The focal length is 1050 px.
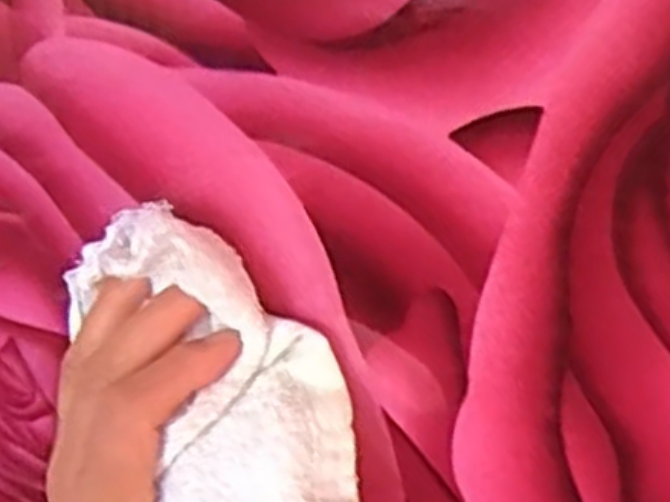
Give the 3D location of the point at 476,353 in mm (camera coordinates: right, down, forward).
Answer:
(48, 34, 350)

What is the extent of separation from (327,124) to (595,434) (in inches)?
5.34

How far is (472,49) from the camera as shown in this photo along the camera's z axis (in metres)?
0.30

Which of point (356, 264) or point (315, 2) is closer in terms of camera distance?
point (315, 2)

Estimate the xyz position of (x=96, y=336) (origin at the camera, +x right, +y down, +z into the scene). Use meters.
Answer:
(-0.084, 0.030, 0.378)

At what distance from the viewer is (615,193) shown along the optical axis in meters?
0.30

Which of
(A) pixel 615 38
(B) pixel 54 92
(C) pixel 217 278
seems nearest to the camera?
(A) pixel 615 38

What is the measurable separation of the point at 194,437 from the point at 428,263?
100mm

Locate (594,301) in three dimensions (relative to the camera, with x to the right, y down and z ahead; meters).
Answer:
(0.080, 0.016, 0.321)

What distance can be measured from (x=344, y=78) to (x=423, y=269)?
0.221 ft

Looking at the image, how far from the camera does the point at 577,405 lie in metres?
0.34

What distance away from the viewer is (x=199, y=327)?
0.37 metres

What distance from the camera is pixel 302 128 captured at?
336 mm

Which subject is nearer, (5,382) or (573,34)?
(573,34)

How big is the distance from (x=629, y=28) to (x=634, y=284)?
0.08 metres

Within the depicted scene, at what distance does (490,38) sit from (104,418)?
178 mm

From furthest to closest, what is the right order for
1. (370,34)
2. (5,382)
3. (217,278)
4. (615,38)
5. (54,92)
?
(5,382)
(54,92)
(217,278)
(370,34)
(615,38)

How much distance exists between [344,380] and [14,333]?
0.17 metres

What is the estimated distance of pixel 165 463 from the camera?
0.36m

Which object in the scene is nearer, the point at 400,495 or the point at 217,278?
the point at 217,278

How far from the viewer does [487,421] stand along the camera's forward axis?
1.192 ft

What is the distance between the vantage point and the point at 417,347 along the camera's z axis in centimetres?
36.6

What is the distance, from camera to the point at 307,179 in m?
0.34
